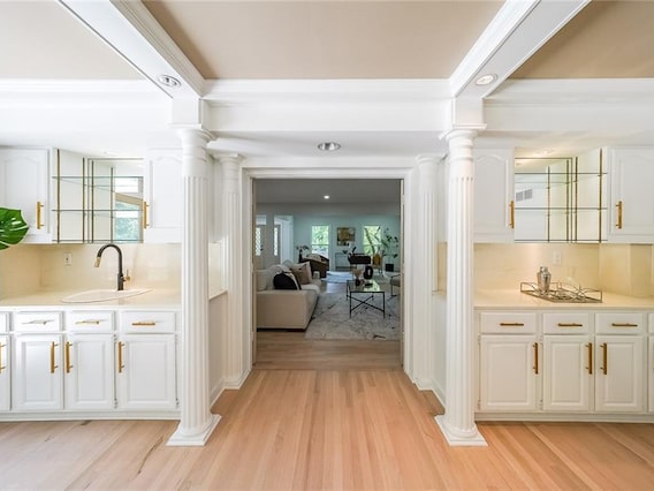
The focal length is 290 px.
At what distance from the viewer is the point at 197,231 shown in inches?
82.9

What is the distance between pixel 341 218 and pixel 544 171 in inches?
377

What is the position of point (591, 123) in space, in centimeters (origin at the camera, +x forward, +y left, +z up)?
(210, -190, 87)

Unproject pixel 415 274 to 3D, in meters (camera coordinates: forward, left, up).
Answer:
(2.95, -0.89, -0.29)

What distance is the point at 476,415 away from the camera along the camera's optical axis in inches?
91.0

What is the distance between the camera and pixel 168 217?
2554mm

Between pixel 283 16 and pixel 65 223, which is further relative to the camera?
pixel 65 223

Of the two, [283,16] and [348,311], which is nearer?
[283,16]

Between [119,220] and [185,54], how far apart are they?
186 cm

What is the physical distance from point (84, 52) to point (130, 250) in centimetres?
181

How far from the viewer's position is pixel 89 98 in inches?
84.2

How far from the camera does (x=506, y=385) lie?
7.41 feet

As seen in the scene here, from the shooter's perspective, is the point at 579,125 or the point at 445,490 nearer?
the point at 445,490

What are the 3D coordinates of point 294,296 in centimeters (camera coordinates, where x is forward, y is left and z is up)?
(457, 51, -79)

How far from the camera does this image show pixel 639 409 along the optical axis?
7.30 ft

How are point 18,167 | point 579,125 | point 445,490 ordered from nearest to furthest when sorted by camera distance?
1. point 445,490
2. point 579,125
3. point 18,167

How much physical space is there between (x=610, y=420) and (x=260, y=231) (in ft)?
27.5

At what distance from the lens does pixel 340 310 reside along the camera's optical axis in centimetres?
572

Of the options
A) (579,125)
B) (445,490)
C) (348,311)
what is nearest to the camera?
(445,490)

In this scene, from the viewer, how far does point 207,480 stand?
1767 mm

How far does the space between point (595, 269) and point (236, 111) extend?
11.9 feet

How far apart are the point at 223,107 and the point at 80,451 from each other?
8.43 feet

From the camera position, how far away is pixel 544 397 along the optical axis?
2.25m
